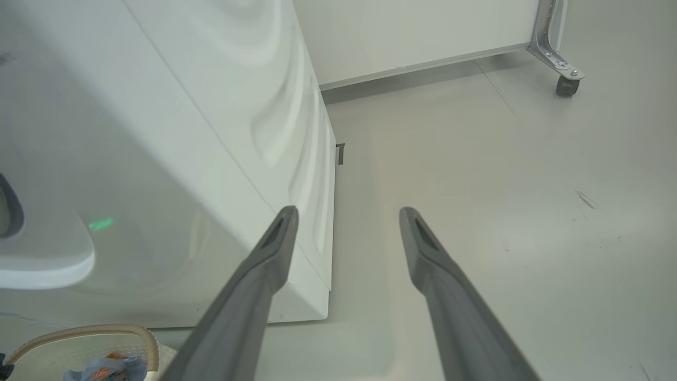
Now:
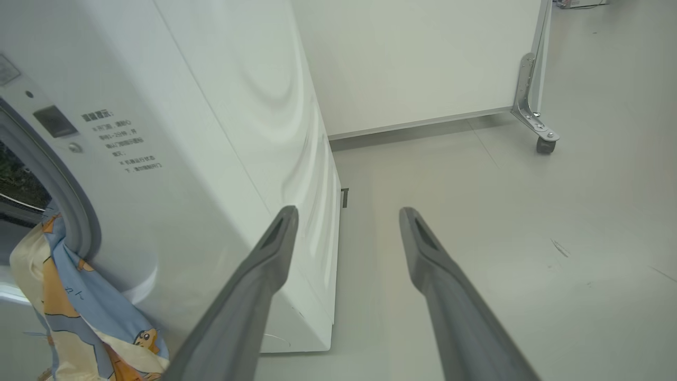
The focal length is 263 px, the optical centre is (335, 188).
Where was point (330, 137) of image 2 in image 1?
[321, 86]
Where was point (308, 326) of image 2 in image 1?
[298, 297]
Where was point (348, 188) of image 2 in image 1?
[344, 143]
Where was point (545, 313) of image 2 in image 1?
[569, 272]
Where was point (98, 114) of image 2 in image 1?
out of view
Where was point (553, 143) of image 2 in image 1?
[577, 82]
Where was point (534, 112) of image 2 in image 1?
[554, 48]
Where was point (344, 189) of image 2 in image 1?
[339, 145]
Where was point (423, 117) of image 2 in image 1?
[428, 59]
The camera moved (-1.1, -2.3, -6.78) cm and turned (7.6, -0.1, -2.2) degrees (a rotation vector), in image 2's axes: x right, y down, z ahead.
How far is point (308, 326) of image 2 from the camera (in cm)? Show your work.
Same point in image 1: (298, 297)
Lens distortion: small
With the camera's turn undone = (298, 297) rotated by (-7.6, 0.1, 2.2) degrees = (291, 339)
Shift in x = 291 - 308 = -17 px
Pixels from centre = 291 - 335 = -44 px
Depth = (focal length × move right - pixels from centre × move ahead) / shift = (263 × (-1.1) - (-44) × (-6.78)) / (-17) = (-289.3 - 298.32) / (-17) = -587.62 / (-17) = 34.6 cm
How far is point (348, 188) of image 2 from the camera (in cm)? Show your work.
Same point in image 1: (344, 143)
Lens distortion: small
With the camera's turn undone = (344, 143) rotated by (-7.6, 0.1, 2.2) degrees = (345, 179)
Shift in y = 179 - 188 = -9 px, too small to triangulate
Depth ≈ 74.1 cm
